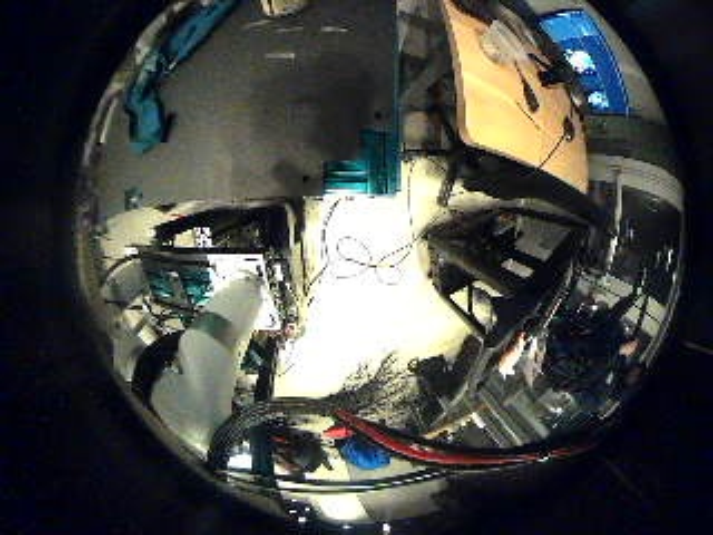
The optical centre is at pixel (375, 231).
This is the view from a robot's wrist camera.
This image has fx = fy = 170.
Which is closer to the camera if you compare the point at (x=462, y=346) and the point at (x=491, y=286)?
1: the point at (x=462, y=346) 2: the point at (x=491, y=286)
2: the point at (x=491, y=286)
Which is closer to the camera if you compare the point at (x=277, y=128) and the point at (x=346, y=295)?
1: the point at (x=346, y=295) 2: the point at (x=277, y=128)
2: the point at (x=277, y=128)
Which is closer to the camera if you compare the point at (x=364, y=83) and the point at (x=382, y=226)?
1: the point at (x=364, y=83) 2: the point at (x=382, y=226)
1: the point at (x=364, y=83)
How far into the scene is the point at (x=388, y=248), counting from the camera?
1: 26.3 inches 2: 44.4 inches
2: 44.4 inches
